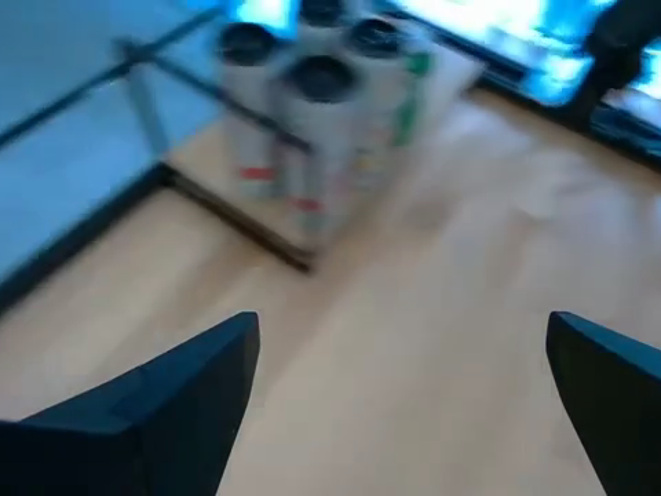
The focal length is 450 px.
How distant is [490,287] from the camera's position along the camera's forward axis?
1.544 ft

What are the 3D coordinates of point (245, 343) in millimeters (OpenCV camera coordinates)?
(-18, 21, 96)

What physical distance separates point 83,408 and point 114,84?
6.712 ft

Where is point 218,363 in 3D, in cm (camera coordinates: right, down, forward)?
(-2.1, 2.1, 8.4)

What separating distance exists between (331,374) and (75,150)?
1565mm

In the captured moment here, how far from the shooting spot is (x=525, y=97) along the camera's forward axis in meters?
0.629

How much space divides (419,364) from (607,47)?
1.470 feet

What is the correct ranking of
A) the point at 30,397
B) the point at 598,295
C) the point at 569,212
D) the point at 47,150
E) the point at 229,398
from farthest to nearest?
the point at 47,150, the point at 569,212, the point at 598,295, the point at 30,397, the point at 229,398

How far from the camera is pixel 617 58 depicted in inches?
20.57

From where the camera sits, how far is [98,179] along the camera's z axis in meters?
1.549

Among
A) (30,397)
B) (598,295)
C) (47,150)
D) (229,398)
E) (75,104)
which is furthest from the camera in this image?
(75,104)

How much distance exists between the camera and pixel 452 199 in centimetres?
53.5

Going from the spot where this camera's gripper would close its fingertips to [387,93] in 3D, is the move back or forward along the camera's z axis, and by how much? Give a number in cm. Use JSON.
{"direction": "forward", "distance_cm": 26.4}

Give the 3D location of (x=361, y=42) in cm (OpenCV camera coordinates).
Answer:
(2.5, -16.4, 35.6)

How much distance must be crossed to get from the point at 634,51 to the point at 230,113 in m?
0.484

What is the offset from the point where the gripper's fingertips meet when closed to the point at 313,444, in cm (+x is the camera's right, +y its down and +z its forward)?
(-3.1, 14.6, 26.8)

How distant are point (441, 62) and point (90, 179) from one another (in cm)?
134.4

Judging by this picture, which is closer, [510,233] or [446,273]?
[446,273]

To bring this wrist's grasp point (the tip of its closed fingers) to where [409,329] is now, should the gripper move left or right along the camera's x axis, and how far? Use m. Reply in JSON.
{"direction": "right", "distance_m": 0.062}

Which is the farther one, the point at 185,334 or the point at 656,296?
the point at 656,296

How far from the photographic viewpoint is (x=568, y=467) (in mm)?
375

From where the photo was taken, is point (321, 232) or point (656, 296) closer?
point (321, 232)

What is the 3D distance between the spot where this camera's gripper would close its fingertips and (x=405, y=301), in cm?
35.5

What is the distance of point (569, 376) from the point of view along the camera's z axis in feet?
0.302

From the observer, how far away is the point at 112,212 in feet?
1.580

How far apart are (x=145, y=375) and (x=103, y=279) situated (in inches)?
16.59

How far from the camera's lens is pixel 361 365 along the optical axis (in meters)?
0.416
